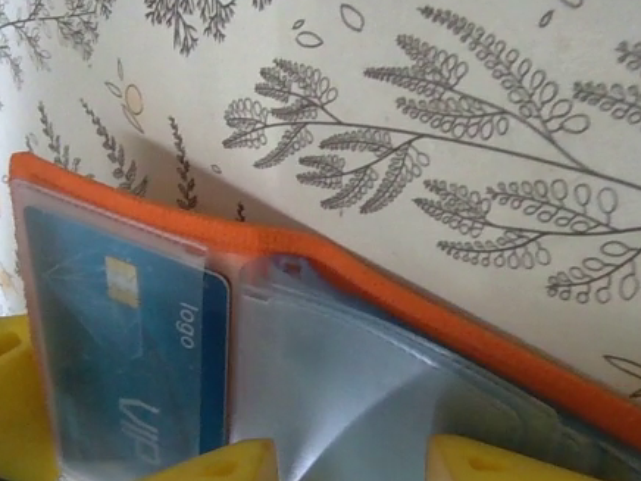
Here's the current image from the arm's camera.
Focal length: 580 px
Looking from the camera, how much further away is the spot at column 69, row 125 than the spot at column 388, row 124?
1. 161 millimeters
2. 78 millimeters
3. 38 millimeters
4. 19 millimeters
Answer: 2.
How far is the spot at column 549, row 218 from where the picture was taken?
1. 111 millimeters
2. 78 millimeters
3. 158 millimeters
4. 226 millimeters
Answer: 2.
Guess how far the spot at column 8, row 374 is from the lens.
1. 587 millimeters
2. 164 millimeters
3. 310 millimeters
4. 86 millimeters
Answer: 2.
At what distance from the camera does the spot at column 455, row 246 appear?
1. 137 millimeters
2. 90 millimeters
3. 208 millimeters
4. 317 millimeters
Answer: 2.
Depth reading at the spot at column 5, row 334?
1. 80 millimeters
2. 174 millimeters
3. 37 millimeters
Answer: 2.
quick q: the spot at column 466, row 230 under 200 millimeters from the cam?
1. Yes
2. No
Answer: 1.
